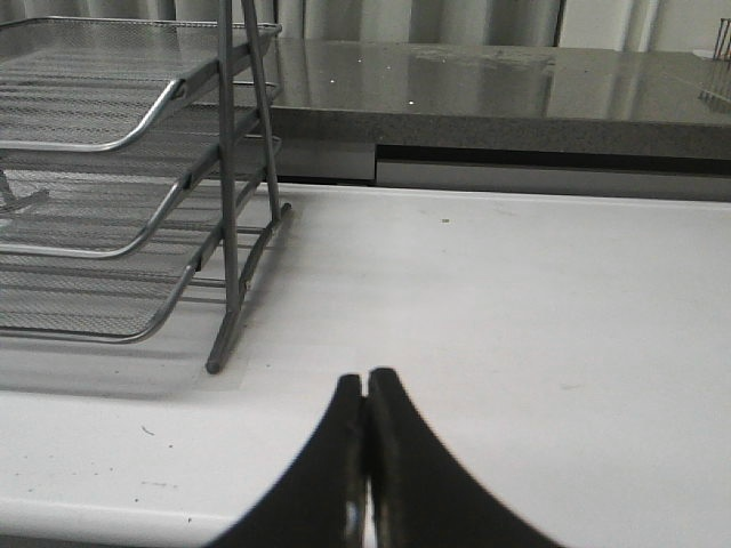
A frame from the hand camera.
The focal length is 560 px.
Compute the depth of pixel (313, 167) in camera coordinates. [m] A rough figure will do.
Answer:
0.69
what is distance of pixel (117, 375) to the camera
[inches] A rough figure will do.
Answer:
15
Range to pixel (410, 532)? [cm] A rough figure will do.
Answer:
6
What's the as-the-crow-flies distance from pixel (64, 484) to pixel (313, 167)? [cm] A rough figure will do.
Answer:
46
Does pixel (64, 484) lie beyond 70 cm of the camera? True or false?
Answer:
False
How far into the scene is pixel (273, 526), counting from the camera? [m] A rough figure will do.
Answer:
0.06
